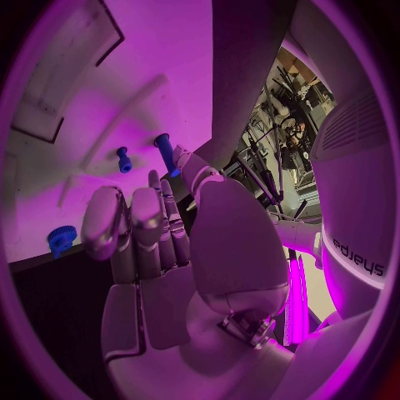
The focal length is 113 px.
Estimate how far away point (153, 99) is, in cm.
8.3
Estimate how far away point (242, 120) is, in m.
0.246
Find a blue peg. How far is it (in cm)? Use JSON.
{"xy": [166, 152], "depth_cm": 12.1}
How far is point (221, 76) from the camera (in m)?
0.106
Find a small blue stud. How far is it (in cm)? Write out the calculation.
Pixel: (124, 159)
Edges: (122, 146), (126, 173)
Span in pixels = √((126 − 122)² + (173 − 146)²) = 27 px
Physical span ≈ 2.4 cm
Distance from the camera = focal length × physical span / span in pixels = 113 × 2.4 / 27 = 10.0 cm
